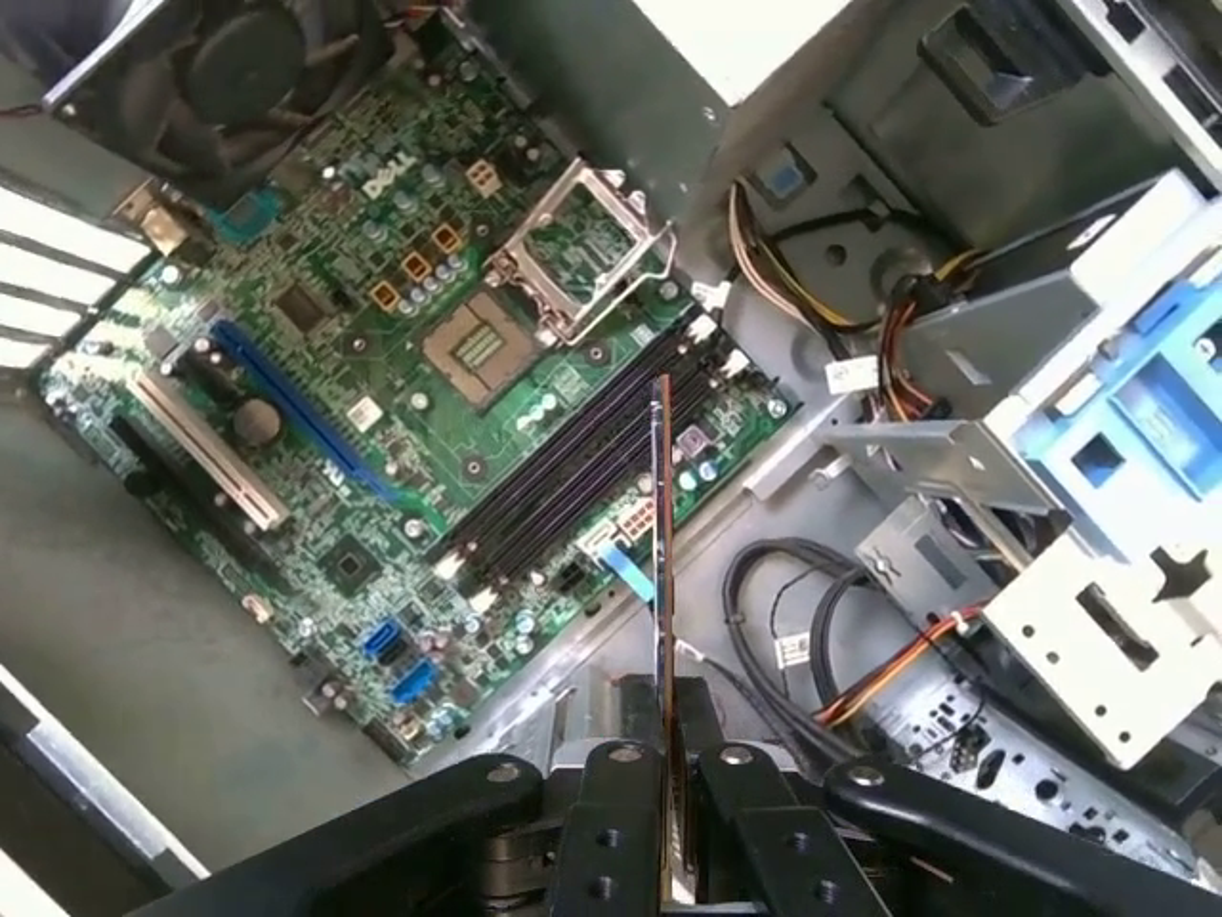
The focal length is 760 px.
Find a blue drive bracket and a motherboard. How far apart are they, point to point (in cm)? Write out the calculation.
Blue drive bracket: at (1131, 459), depth: about 19.1 cm
Motherboard: at (375, 405), depth: about 33.7 cm
Difference across the image: about 24.0 cm
Depth difference = 33.7 - 19.1 = 14.6 cm
Total distance = sqrt(difference across the image^2 + depth difference^2) = sqrt(24.0^2 + 14.6^2) = 28.1 cm
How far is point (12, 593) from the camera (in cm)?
24.4
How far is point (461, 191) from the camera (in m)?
0.335
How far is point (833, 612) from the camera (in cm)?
35.9
